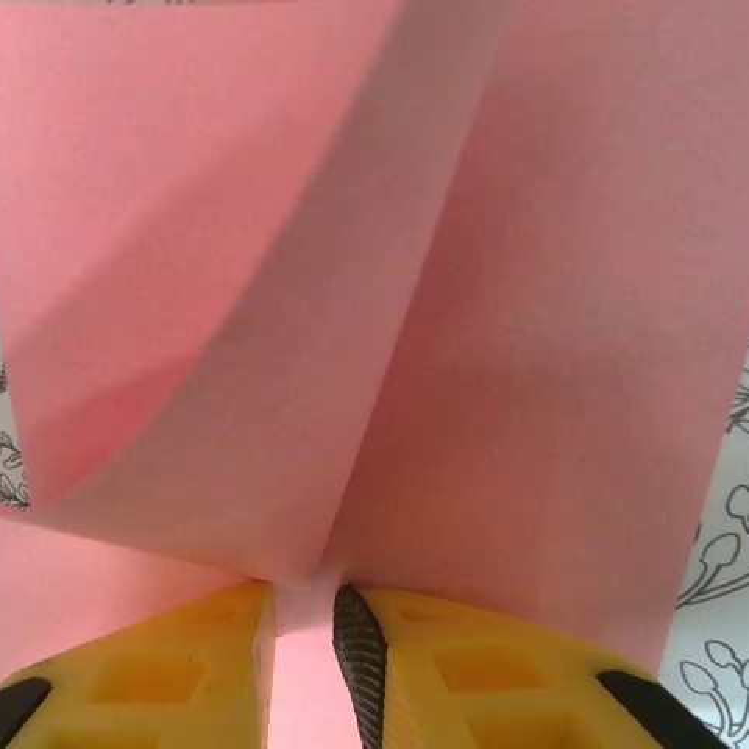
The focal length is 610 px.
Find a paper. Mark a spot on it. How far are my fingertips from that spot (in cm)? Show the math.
Where the fingertips would meet: pixel (322, 606), depth ≈ 9.3 cm
Paper: pixel (540, 440), depth ≈ 7.4 cm
Ahead = object depth − fingertip depth = 7.4 − 9.3 = -1.9 cm
Right of the fingertips ≈ 2.6 cm
Down from the fingertips ≈ -2.8 cm
Total distance = √(ahead² + right² + down²) = √((-1.9)² + 2.6² + (-2.8)²) = 4.3 cm
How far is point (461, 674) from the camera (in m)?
0.071
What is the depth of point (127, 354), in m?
0.084
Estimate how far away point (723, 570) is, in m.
0.074
